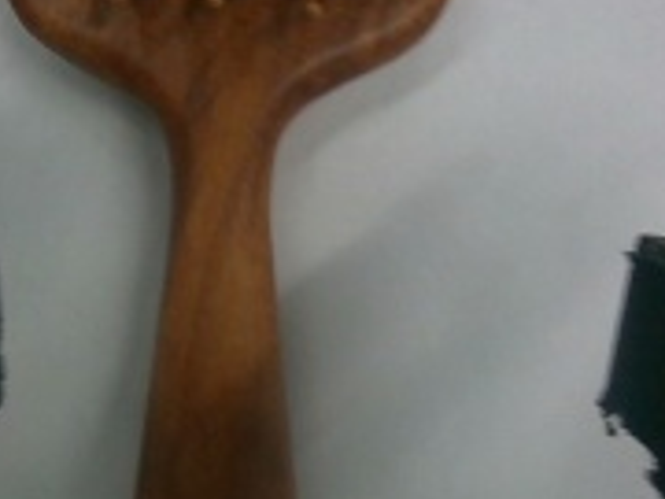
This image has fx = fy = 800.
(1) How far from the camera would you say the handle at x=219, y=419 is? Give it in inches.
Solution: 5.2 in
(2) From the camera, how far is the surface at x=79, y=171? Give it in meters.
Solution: 0.151 m
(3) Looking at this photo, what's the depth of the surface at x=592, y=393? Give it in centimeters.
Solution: 15.7 cm
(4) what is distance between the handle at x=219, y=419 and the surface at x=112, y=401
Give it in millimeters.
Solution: 27 mm
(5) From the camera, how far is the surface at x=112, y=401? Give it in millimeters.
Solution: 148 mm
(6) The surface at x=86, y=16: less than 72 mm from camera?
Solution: Nope
